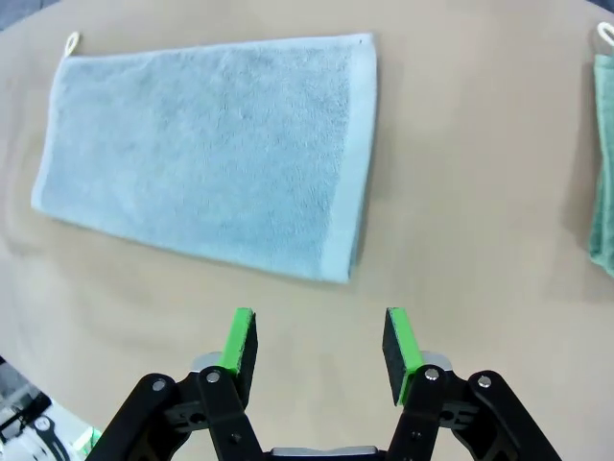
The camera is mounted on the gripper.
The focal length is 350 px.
The 3D distance between pixel (x=484, y=255) and pixel (x=281, y=376) comes to 19.4 centimetres.
The 3D distance between pixel (x=602, y=303) and pixel (x=604, y=190) comes to 9.2 centimetres.
The 3D distance between pixel (x=96, y=303) and pixel (x=247, y=275) comes to 20.1 centimetres.
Along the camera's viewing axis, pixel (x=484, y=255) is 22.7 centimetres out.
